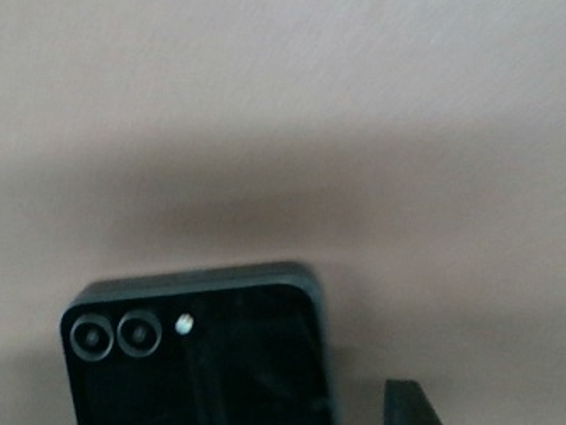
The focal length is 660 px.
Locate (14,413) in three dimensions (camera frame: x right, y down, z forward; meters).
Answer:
(-0.080, 0.060, 0.196)

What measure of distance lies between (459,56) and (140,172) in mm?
89

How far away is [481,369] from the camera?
185 millimetres

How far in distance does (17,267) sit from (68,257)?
1.6 cm

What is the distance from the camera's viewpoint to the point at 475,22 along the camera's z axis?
6.47 inches

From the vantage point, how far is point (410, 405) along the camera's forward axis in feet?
0.466

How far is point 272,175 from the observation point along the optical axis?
176 millimetres

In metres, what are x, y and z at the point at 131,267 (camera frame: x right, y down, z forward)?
(-0.043, 0.015, 0.184)

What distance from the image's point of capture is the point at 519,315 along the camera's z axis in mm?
181

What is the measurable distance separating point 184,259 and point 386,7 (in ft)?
0.281

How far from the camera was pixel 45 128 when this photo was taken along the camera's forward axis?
6.90 inches

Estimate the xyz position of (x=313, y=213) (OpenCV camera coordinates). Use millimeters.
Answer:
(8, 0, 178)

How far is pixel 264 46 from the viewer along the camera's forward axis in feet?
0.551

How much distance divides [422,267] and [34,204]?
107mm

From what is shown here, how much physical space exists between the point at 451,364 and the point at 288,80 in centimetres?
8.8

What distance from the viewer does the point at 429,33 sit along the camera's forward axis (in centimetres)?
16.5

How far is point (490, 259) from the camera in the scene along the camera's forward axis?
178 mm

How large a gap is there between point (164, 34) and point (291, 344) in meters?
0.086
